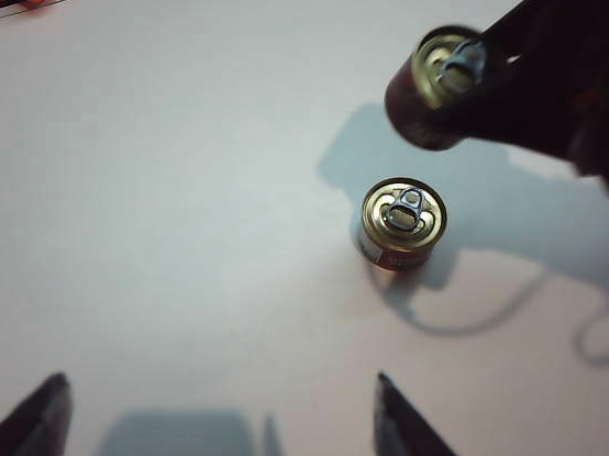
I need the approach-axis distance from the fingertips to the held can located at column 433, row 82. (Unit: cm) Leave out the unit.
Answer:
17.2
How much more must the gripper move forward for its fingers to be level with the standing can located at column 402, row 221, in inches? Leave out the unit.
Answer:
7.4
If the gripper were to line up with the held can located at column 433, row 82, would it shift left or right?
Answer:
right
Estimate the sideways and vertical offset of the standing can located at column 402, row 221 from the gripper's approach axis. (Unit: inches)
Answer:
right 3.5, down 3.1
